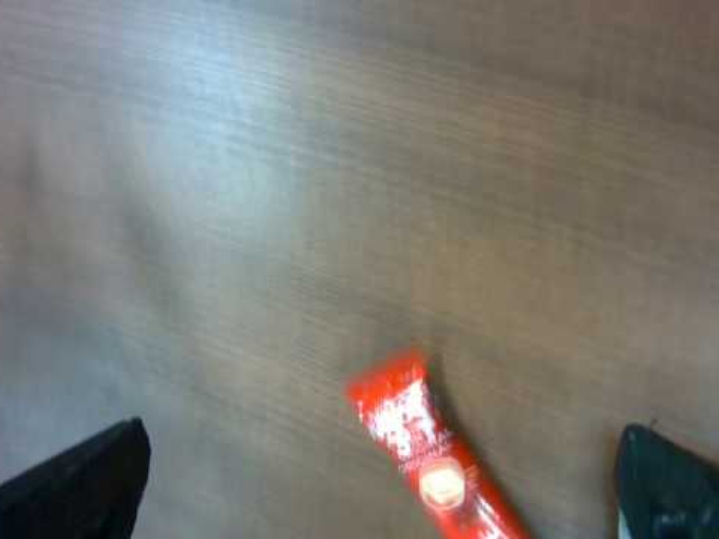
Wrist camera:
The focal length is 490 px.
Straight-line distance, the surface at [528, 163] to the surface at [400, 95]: 5.7 cm.
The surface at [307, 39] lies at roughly 20.2 cm from the camera.
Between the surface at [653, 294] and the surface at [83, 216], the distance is 25.4 cm.
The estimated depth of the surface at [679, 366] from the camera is 17.3 cm.
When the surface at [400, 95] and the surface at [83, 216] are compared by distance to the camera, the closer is the surface at [400, 95].
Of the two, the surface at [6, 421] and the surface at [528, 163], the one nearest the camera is the surface at [528, 163].
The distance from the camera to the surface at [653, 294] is 17.4 cm.
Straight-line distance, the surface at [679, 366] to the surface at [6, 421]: 32.2 cm.
